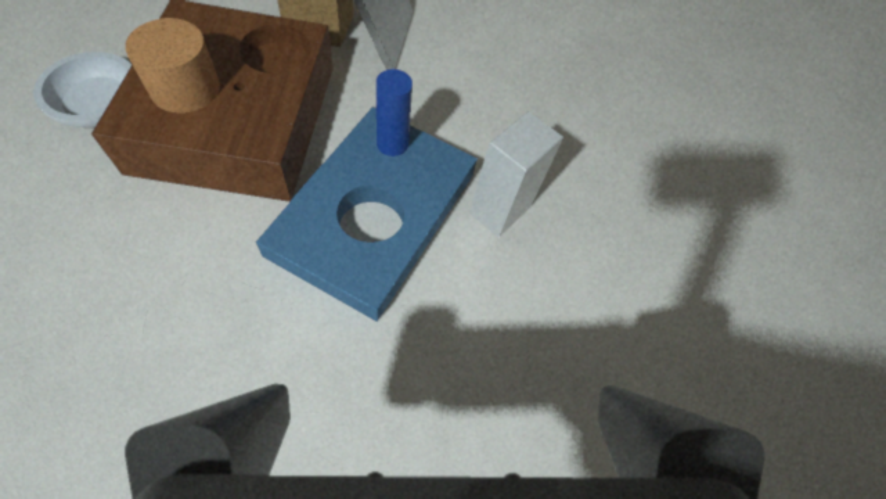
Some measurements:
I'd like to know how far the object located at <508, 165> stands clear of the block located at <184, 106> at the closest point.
Approximately 12.1 centimetres

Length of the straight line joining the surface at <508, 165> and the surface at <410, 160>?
Approximately 8.4 centimetres

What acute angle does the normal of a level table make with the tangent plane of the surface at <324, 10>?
Approximately 0 degrees

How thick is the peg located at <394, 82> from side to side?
Approximately 2.2 centimetres

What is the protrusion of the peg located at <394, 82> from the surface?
Approximately 5.6 centimetres

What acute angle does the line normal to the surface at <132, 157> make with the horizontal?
Approximately 0 degrees

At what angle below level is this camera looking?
Approximately 61 degrees

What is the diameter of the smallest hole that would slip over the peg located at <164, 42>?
Approximately 4.2 centimetres

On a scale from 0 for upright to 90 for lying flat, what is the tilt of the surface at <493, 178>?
Approximately 0 degrees

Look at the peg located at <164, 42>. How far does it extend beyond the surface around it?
Approximately 3.5 centimetres

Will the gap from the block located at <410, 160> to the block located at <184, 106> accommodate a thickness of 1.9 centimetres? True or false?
False

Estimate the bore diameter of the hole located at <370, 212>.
Approximately 4.3 centimetres

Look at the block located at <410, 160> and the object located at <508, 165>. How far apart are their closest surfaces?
Approximately 1.3 centimetres

